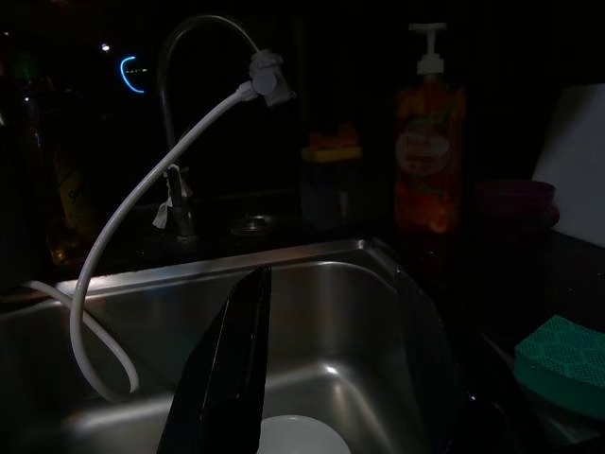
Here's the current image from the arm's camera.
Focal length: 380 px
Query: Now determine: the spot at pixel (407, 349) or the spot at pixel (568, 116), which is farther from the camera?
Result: The spot at pixel (568, 116), it's more distant.
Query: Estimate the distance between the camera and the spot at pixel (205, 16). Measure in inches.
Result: Approximately 17 inches.
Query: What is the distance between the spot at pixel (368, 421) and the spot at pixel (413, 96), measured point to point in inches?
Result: They're about 16 inches apart.
